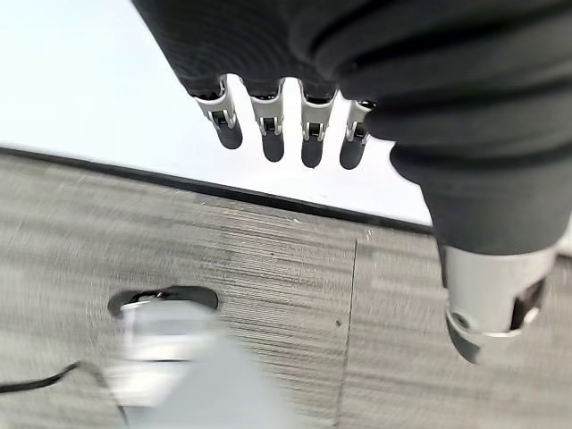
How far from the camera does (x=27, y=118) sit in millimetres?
527

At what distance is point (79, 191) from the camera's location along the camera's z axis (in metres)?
0.615

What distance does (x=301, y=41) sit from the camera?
0.207ft

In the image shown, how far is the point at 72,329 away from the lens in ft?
1.798

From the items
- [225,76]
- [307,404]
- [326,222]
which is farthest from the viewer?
[326,222]

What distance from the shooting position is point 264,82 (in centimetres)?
8.9

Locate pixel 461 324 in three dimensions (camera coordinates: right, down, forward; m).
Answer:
(0.077, 0.043, 0.127)

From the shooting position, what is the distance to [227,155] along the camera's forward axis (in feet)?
1.747

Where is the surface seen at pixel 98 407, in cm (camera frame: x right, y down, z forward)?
(-35.1, 32.6, 51.3)

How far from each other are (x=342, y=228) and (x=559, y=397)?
1.864 feet

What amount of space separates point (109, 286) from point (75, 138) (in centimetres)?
29.9

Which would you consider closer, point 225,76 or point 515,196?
point 515,196

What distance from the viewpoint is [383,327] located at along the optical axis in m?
0.590

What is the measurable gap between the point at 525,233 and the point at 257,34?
0.084m

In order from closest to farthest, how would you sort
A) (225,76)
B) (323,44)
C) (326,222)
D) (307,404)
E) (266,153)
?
(323,44), (225,76), (266,153), (307,404), (326,222)

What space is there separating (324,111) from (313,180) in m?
0.401

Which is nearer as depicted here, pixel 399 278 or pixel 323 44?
pixel 323 44

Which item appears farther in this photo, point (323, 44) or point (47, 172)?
point (47, 172)

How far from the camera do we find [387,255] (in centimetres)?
63.5

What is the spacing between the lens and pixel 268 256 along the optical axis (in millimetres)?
617

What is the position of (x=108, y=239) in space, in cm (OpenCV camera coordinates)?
(-38.4, 2.1, 59.6)

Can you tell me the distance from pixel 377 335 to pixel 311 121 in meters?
0.543
